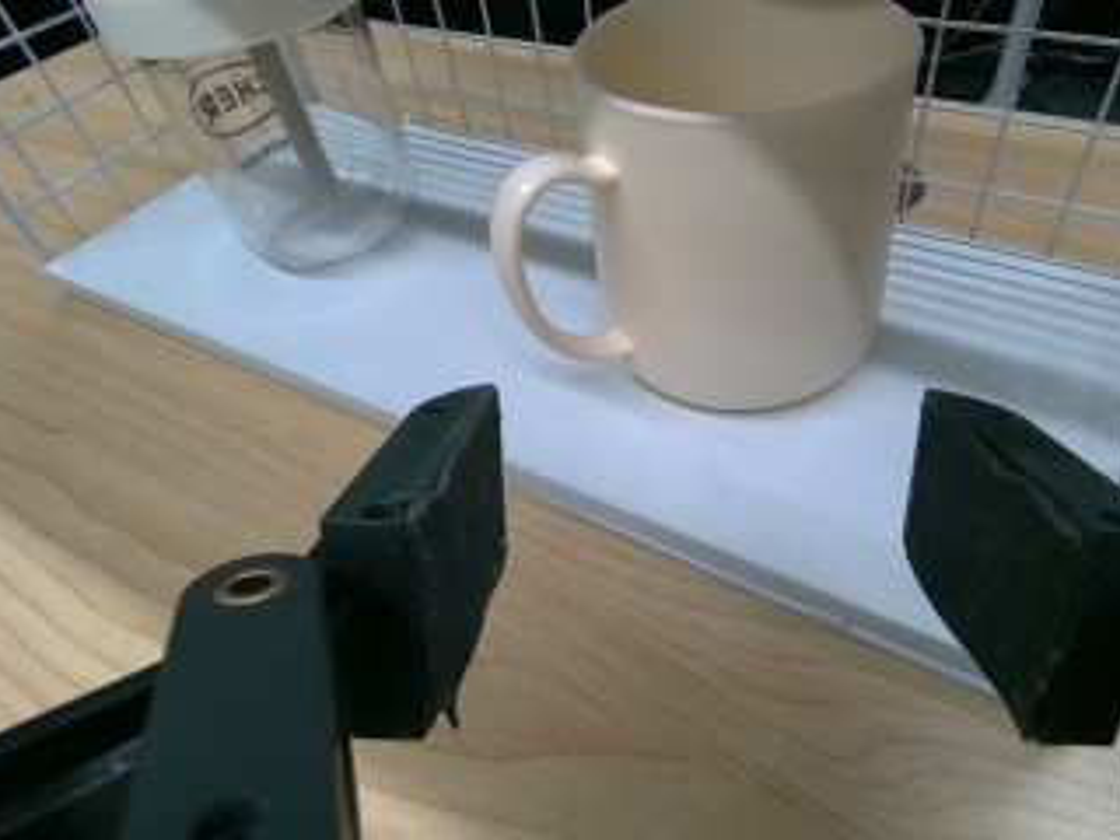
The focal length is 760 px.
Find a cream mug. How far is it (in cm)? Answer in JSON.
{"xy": [747, 201], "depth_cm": 16.9}
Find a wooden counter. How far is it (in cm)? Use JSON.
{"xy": [117, 474], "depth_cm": 24.9}
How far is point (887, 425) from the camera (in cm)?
21.4
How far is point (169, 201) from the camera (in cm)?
33.5
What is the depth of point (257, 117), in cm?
23.6
